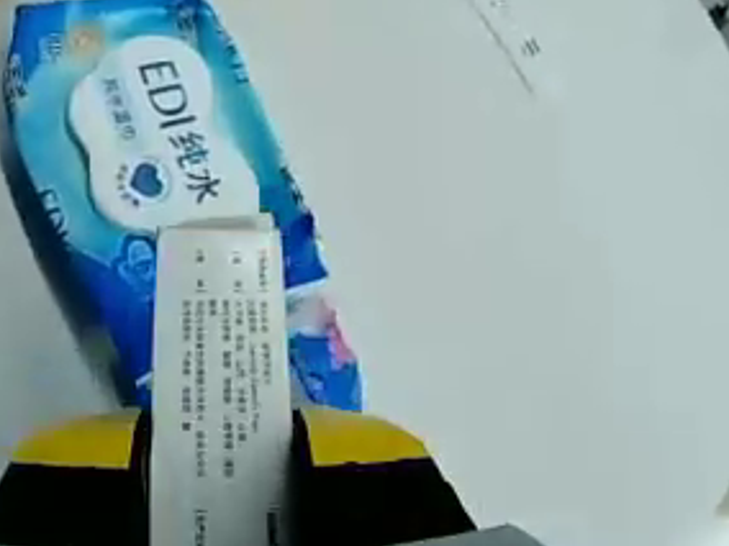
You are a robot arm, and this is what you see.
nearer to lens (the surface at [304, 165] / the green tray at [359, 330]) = not in this picture
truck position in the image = not in frame
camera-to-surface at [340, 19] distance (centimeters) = 33.6
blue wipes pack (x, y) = [168, 185]
